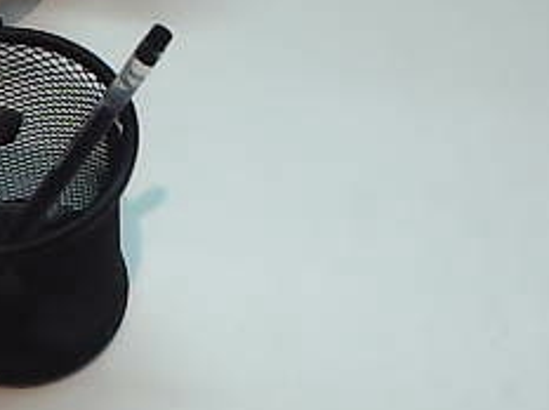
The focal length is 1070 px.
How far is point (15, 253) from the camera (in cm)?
31.8
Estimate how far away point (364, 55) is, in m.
0.476
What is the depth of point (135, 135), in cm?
33.9
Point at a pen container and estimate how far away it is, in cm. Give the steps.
Position in the image: (10, 307)
Edges: (2, 385), (28, 32)
Apparent size = √((28 - 2)² + (385 - 32)²) = 354 px
Actual size ≈ 13.0 cm
Distance = focal length × actual size / apparent size = 1070 × 13.0 / 354 = 39.3 cm
